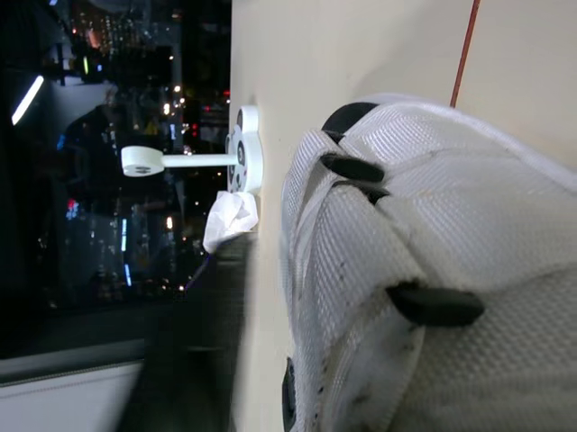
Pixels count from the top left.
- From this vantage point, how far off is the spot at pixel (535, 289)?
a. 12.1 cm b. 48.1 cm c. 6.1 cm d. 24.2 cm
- c. 6.1 cm
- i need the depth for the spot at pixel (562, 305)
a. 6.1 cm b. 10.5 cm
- a. 6.1 cm
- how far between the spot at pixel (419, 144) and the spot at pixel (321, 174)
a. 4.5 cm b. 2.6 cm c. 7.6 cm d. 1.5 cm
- b. 2.6 cm
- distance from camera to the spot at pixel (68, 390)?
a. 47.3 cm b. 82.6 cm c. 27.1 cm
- b. 82.6 cm
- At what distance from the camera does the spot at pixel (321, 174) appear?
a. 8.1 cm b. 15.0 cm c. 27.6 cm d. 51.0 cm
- a. 8.1 cm
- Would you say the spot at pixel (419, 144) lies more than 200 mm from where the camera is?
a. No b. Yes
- a. No
